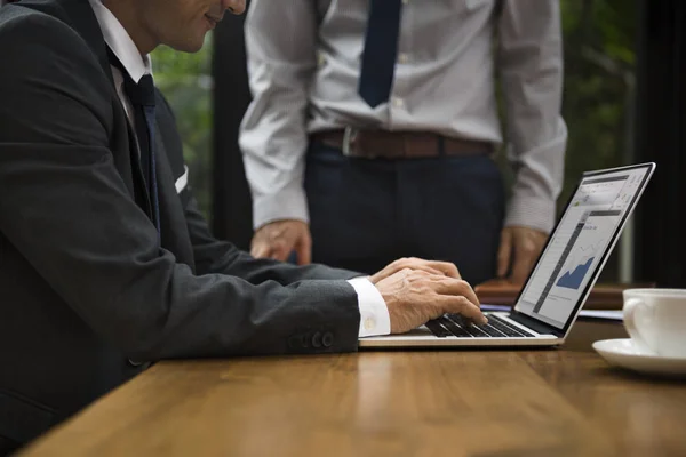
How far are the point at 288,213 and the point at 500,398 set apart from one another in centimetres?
132

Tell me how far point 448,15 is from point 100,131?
1.22 m

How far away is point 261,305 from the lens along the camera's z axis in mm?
1103

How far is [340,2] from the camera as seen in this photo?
2.11 metres

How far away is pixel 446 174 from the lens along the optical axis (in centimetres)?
209

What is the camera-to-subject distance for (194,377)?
94 centimetres

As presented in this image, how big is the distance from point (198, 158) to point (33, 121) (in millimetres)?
1992

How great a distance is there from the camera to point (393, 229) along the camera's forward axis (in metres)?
2.10

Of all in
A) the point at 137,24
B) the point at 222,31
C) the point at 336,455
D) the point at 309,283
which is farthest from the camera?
the point at 222,31

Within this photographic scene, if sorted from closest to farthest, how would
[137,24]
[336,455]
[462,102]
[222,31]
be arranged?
1. [336,455]
2. [137,24]
3. [462,102]
4. [222,31]

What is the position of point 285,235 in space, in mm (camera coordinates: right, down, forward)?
(-143, 18, 2104)

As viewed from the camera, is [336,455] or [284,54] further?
[284,54]

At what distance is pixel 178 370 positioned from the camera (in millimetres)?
977

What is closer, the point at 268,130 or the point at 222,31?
the point at 268,130

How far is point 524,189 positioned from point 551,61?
36 cm

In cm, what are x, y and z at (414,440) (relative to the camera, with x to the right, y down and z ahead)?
(6, 17, 67)

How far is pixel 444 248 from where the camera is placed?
2.12 meters

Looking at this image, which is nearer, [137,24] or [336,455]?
[336,455]

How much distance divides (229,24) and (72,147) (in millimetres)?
2009

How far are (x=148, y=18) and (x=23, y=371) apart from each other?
0.64 m

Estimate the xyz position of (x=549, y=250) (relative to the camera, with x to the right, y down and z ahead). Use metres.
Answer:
(0.35, 0.04, 1.44)

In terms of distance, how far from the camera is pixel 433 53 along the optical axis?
2.14 m

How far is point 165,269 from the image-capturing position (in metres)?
1.06
